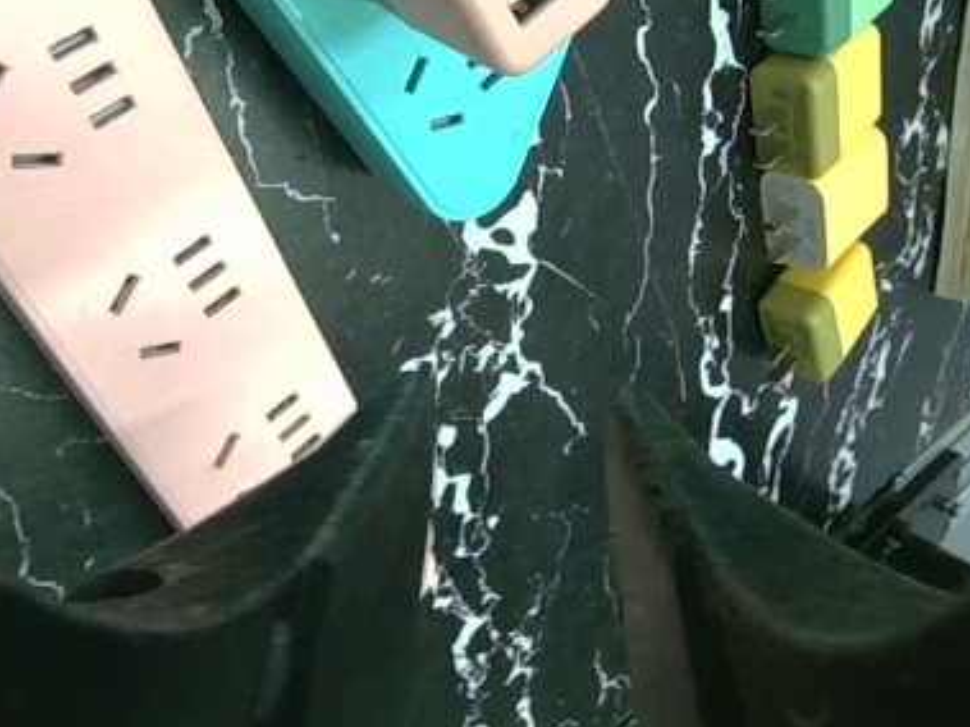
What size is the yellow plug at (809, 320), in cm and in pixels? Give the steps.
Physical span ≈ 5.5 cm
Endpoints: (781, 364), (860, 244)
Span in pixels = sqrt((860 - 781)^2 + (364 - 244)^2) = 144 px
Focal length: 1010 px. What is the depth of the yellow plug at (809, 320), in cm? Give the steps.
Depth = focal length * physical span / span in pixels = 1010 * 5.5 / 144 = 38.6 cm
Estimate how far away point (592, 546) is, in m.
0.359
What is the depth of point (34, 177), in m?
0.157
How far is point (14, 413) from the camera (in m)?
0.196
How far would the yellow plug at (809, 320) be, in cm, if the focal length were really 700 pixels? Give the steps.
Depth = focal length * physical span / span in pixels = 700 * 5.5 / 144 = 26.7 cm
